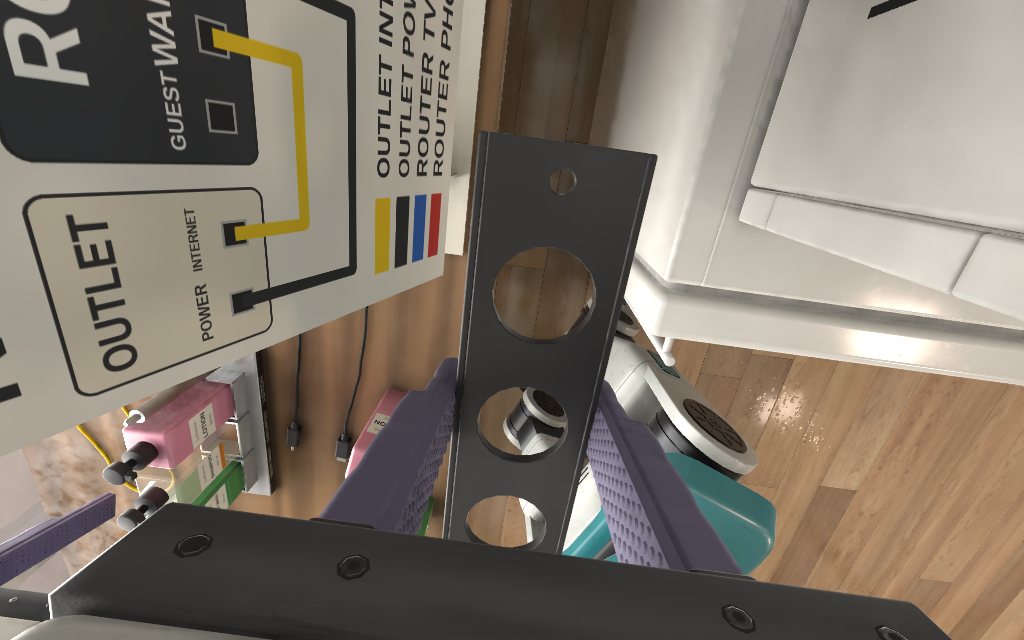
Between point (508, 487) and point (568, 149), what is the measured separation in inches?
5.45

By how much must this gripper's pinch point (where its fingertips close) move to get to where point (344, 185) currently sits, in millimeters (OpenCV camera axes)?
(-101, -111, 39)

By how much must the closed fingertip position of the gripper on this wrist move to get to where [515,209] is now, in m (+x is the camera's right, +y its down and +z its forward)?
(-0.004, -0.071, -0.064)

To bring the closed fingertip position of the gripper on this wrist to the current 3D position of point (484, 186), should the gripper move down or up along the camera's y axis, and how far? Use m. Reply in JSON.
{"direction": "up", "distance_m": 0.078}

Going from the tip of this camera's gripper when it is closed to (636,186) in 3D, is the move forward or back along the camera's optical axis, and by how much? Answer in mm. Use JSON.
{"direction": "back", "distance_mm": 68}

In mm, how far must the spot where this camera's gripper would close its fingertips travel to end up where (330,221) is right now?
145

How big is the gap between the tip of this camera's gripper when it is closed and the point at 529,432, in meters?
0.734

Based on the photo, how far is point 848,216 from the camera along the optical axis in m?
0.256

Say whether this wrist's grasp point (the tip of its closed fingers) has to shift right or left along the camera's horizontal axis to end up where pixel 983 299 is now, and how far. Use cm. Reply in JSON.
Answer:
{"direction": "right", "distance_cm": 19.1}

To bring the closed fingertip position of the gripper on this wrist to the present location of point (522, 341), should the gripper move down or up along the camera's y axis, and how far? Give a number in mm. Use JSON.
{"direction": "up", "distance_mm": 26}

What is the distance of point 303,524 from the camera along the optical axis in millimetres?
71

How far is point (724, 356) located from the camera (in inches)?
54.52

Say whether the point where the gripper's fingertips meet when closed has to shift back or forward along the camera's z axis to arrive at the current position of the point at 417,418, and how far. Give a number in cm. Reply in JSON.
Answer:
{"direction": "back", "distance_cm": 7.0}

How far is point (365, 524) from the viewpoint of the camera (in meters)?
0.086

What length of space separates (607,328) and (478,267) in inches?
2.04

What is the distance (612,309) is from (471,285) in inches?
2.02

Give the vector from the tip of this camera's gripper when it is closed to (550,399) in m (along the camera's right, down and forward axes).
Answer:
(0.084, 0.149, 0.777)

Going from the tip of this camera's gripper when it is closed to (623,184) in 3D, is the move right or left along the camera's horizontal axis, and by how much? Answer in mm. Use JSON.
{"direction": "right", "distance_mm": 31}

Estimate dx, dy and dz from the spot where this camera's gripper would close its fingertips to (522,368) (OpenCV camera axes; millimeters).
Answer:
(-1, -16, -42)

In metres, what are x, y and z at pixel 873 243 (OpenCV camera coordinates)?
(0.200, -0.042, 0.236)
